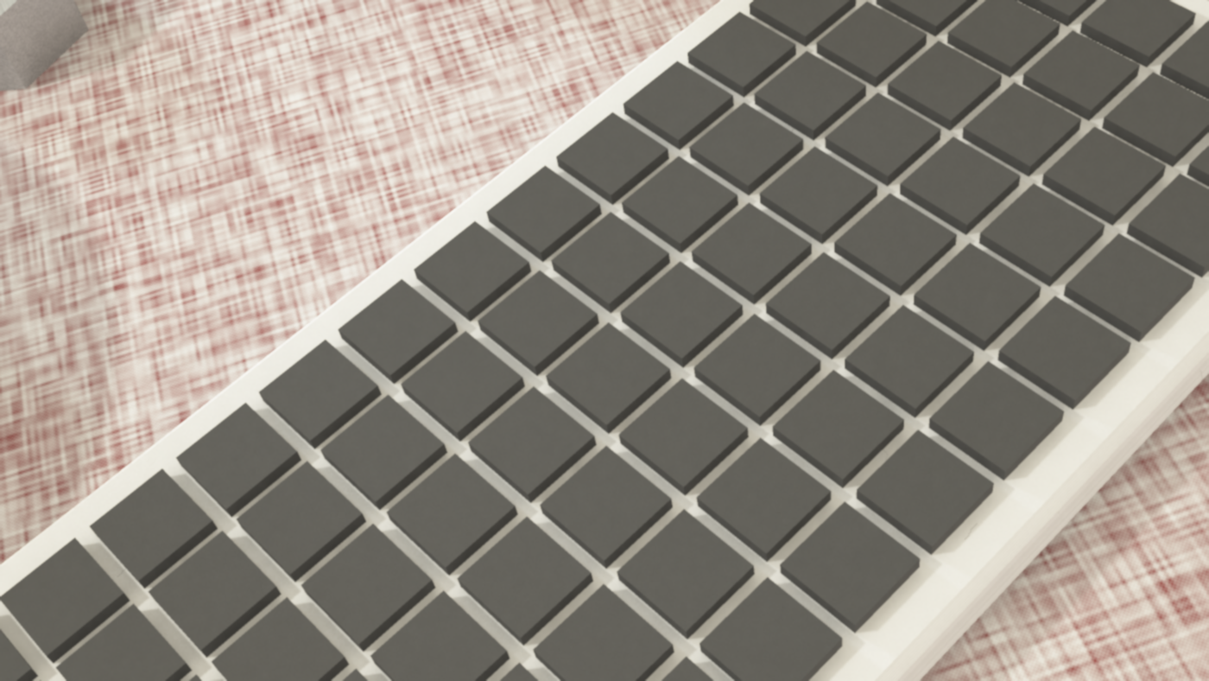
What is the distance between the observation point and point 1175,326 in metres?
0.280

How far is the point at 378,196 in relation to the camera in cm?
34.1

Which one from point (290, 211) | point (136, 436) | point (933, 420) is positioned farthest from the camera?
point (290, 211)

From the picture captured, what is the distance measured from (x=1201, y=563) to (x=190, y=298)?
0.667 ft

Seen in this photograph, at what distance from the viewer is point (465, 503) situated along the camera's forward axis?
0.895 ft

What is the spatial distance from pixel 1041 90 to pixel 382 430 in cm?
14.7

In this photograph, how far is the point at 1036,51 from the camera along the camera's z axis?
1.058 ft

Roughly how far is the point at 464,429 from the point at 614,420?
0.027 metres

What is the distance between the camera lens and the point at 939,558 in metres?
0.259

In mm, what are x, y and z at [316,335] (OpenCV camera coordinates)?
(-55, -1, 303)

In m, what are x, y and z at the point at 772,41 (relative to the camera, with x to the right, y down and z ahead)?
(0.035, -0.062, 0.330)

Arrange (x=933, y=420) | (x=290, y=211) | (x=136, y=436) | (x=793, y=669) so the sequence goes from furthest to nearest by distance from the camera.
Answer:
(x=290, y=211) > (x=136, y=436) > (x=933, y=420) > (x=793, y=669)

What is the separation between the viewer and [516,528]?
269mm

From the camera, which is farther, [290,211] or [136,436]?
[290,211]

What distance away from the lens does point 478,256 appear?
30.5 centimetres

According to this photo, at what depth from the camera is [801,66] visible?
1.066 feet

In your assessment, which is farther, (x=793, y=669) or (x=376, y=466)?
(x=376, y=466)

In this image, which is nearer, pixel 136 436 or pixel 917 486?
pixel 917 486

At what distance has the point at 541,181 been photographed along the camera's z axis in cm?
31.5

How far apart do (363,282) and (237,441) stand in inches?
1.65

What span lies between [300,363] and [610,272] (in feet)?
0.198

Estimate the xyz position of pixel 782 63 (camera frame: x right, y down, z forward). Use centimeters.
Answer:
(3.7, -5.8, 32.9)

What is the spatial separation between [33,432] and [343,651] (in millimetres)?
94
